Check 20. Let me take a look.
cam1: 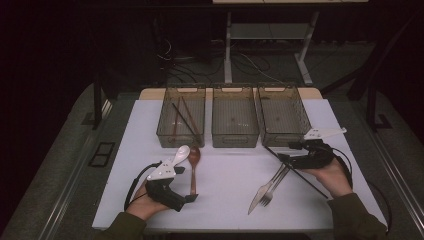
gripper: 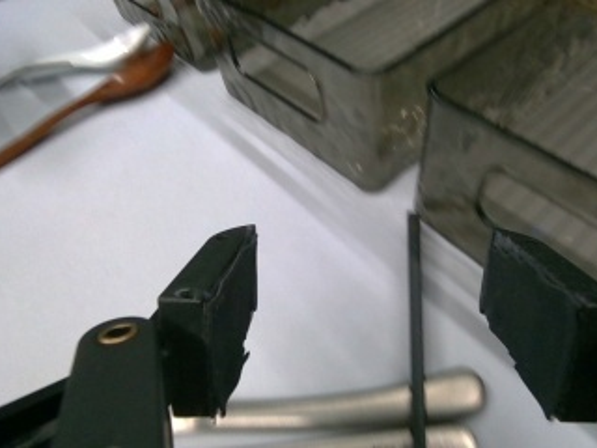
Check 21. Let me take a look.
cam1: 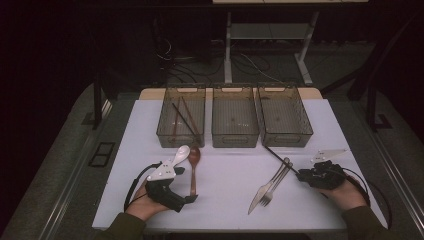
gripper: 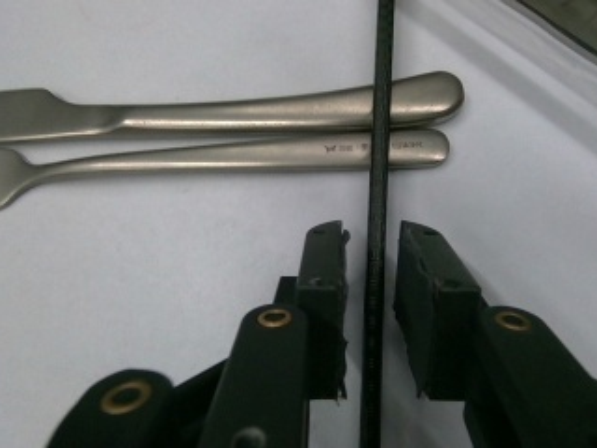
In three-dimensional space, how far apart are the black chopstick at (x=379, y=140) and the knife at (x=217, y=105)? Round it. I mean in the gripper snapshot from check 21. 0.05 meters
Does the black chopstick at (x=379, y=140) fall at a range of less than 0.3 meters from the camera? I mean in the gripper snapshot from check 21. yes
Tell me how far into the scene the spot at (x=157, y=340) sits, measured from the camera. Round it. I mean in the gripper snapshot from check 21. 0.11 meters
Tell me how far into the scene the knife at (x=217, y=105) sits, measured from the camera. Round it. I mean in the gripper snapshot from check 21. 0.13 meters
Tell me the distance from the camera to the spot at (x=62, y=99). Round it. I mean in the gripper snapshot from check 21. 0.14 meters
